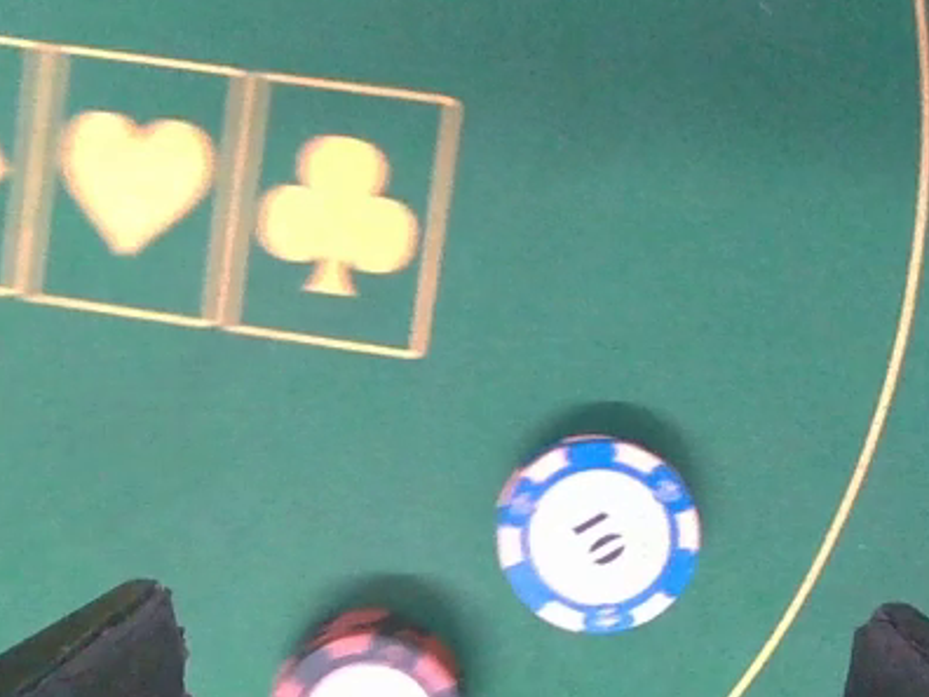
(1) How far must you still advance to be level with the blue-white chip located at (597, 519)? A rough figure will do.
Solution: Estimated 0.08 m.
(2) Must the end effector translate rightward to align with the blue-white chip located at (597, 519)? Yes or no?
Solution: yes
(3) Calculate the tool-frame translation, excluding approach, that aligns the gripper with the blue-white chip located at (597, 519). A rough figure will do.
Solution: The gripper should go 0.01 m to the right and 0.05 m down.
